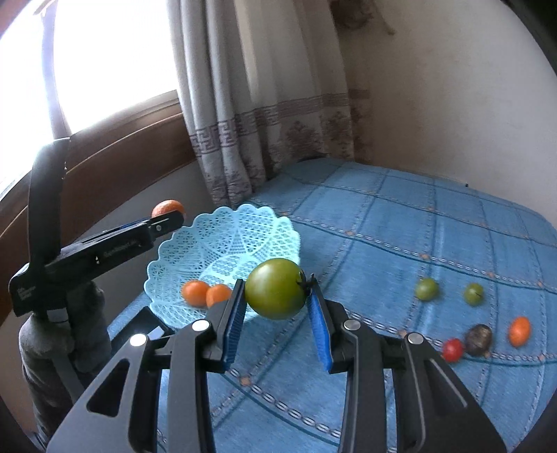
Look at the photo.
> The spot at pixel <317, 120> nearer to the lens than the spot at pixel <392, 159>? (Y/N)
Y
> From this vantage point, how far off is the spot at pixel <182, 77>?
The distance between the camera and the spot at pixel <182, 77> comes out to 11.4 inches.
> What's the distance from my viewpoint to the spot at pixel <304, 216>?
The estimated depth of the spot at pixel <304, 216> from the camera is 15.2 inches.
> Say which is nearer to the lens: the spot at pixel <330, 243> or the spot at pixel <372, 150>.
Of the spot at pixel <330, 243> and the spot at pixel <372, 150>, the lower depth value goes to the spot at pixel <330, 243>.
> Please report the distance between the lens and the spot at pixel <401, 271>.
Looking through the camera, the spot at pixel <401, 271> is about 10.1 inches away.
